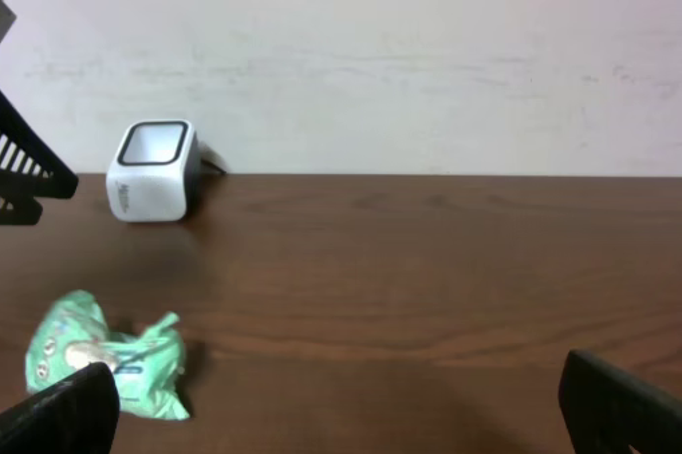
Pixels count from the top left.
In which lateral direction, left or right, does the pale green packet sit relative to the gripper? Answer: left
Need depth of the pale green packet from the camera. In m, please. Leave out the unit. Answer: 0.286
